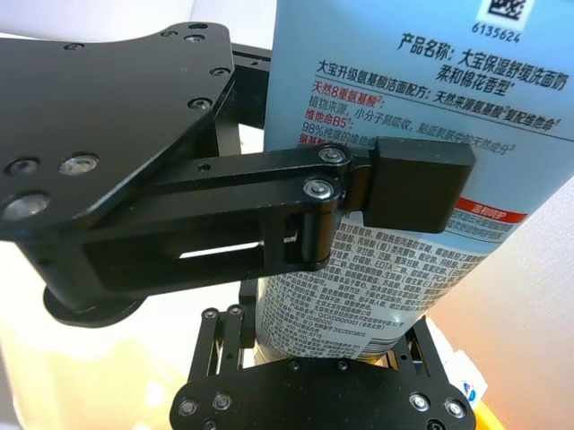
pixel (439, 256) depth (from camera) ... 3.4 inches
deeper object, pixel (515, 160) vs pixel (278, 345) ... pixel (278, 345)
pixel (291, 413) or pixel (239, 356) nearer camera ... pixel (291, 413)
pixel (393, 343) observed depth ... 4.6 inches
